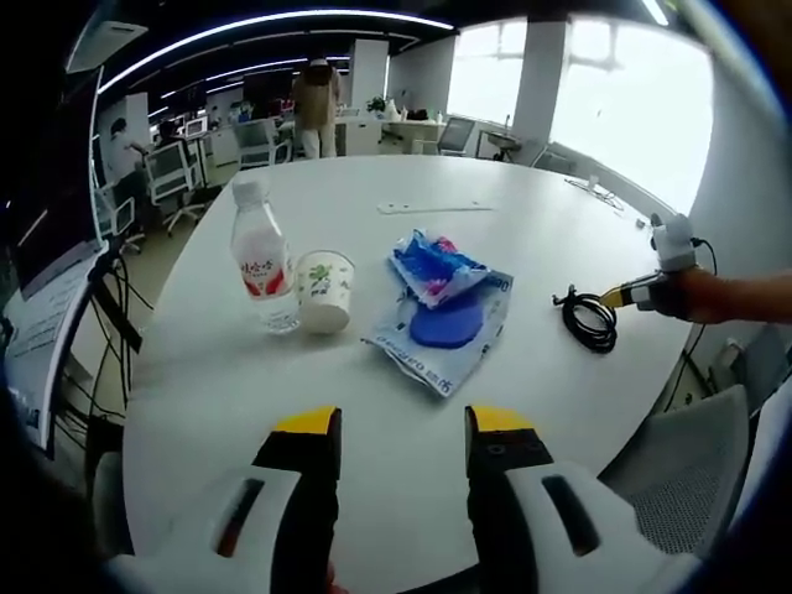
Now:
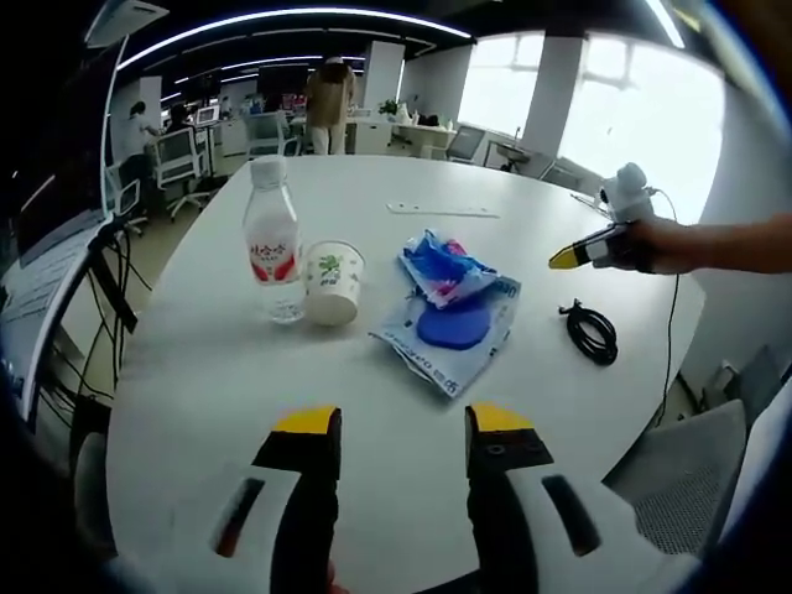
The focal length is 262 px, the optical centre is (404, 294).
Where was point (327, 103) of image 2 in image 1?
[314, 106]
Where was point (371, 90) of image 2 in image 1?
[358, 89]
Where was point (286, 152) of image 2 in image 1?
[277, 158]
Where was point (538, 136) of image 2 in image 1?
[529, 123]
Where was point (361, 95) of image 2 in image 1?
[349, 94]
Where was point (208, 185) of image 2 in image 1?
[202, 196]
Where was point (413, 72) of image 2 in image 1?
[399, 67]
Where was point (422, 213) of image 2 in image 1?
[413, 211]
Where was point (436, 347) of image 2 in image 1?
[428, 347]
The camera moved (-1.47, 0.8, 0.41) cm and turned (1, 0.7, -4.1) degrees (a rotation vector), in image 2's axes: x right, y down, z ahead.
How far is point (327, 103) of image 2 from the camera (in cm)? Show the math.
In image 1: (314, 106)
Lens distortion: too large to triangulate
Depth by eye ≈ 192.9 cm
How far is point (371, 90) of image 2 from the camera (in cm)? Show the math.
In image 1: (358, 89)
Lens distortion: too large to triangulate
Depth by eye ≈ 436.3 cm
